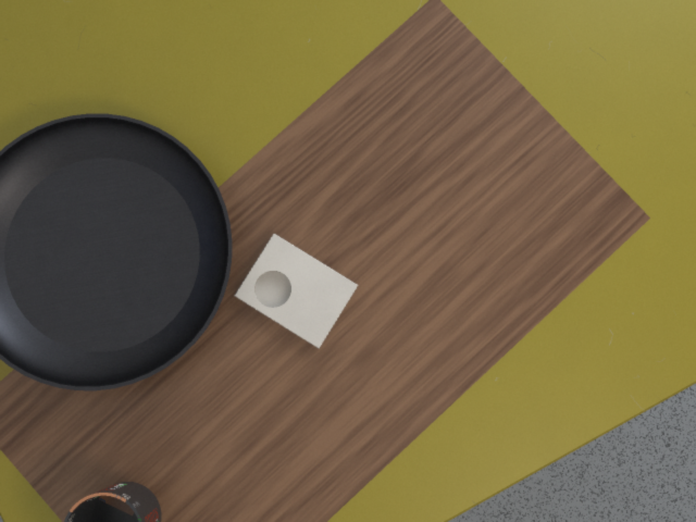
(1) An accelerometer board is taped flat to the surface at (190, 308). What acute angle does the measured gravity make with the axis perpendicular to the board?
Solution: Roughly 30°
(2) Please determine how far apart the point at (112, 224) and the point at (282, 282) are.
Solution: Roughly 0.14 meters
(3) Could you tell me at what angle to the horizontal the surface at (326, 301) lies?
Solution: Roughly 0°
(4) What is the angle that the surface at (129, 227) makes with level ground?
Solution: Roughly 0°
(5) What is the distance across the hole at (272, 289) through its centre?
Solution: Roughly 0.03 meters
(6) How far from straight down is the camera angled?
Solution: Roughly 6°
